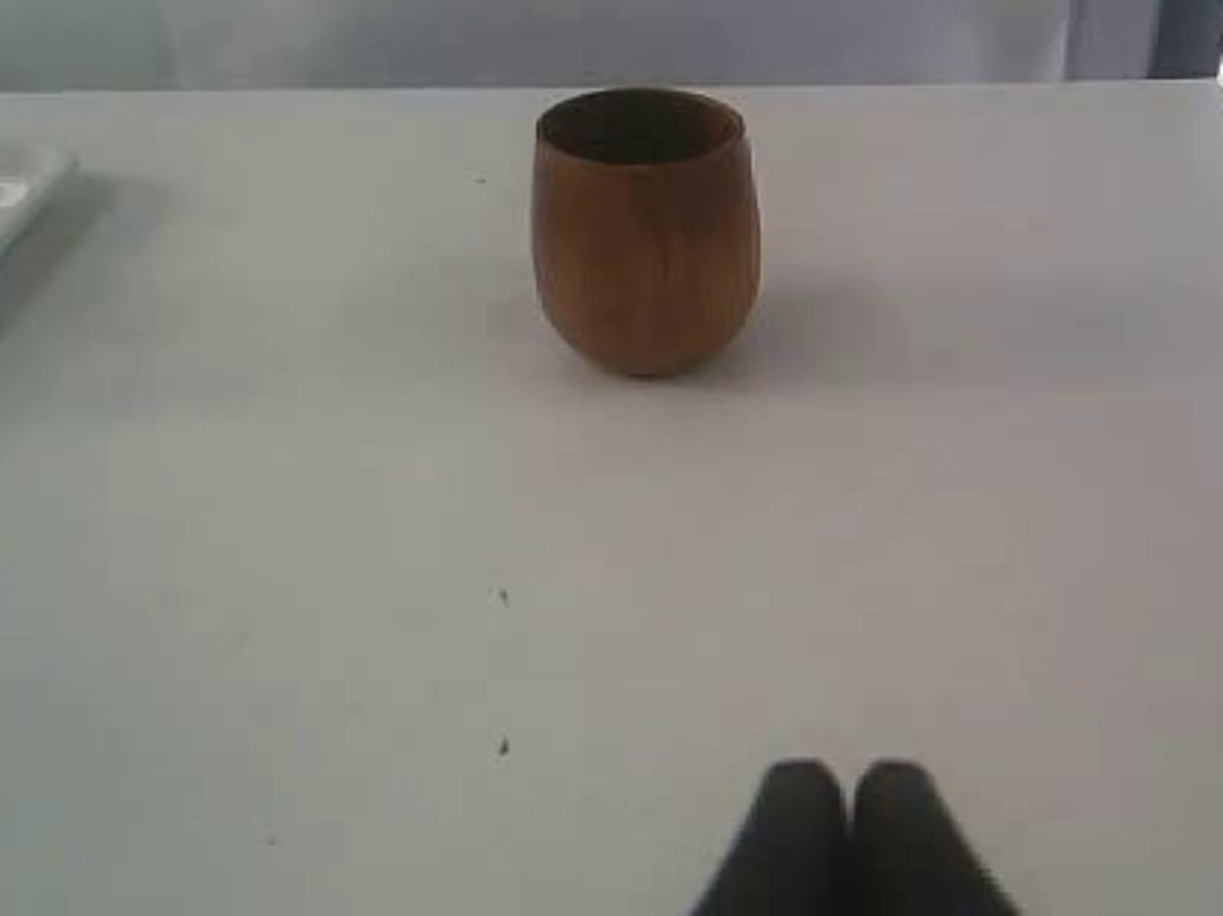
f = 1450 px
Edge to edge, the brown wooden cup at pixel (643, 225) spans 7.4 centimetres.
